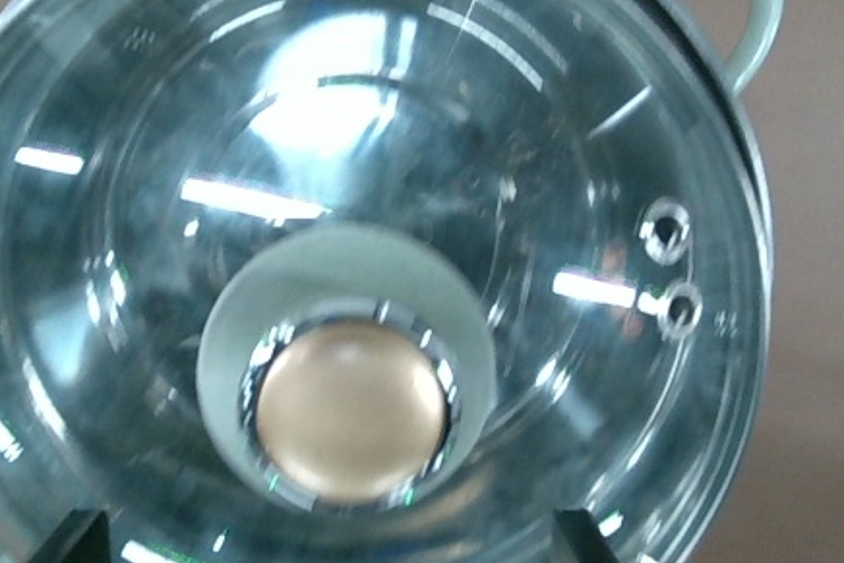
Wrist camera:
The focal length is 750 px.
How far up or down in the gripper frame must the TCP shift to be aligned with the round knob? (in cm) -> up by 2.9
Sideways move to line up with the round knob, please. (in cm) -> right by 0.4
